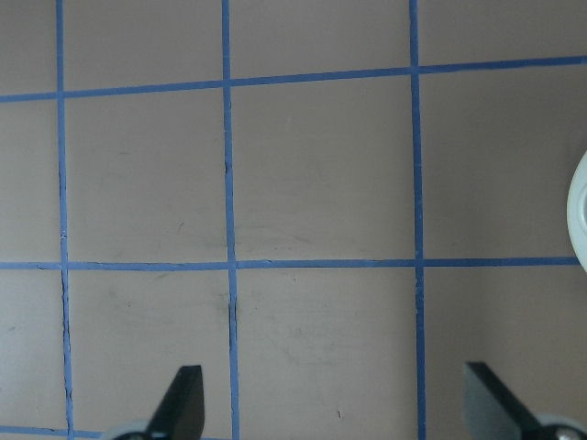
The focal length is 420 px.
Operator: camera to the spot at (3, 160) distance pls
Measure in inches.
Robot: 23.7 in.
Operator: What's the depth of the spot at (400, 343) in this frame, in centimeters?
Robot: 53.1 cm.
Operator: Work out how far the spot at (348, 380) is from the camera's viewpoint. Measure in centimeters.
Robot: 54.1 cm.
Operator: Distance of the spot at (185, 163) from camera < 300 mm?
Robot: No.
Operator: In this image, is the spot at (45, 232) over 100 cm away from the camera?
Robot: No.
